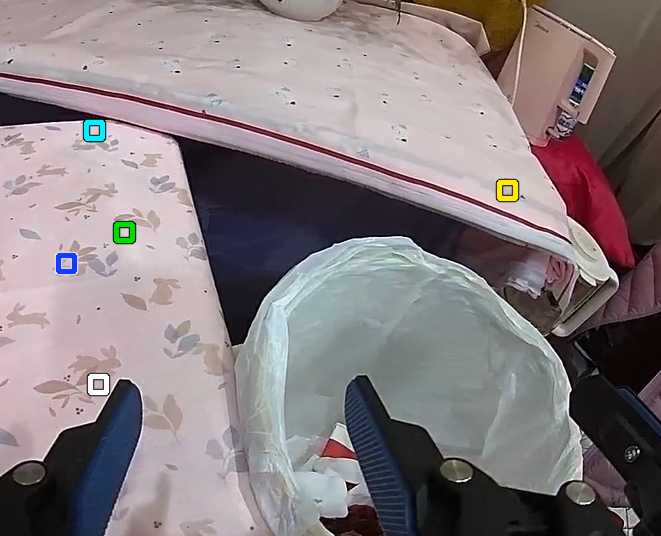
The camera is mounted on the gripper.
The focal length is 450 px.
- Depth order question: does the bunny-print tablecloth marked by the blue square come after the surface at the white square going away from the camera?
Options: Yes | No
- Yes
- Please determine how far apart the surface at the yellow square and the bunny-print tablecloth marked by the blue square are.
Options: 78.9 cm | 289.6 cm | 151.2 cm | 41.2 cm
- 41.2 cm
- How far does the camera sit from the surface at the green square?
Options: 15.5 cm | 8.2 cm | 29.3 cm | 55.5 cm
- 29.3 cm
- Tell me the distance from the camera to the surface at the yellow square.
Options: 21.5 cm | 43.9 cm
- 43.9 cm
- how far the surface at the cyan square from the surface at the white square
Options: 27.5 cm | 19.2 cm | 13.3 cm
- 27.5 cm
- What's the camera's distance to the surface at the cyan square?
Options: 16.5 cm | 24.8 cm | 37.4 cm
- 37.4 cm
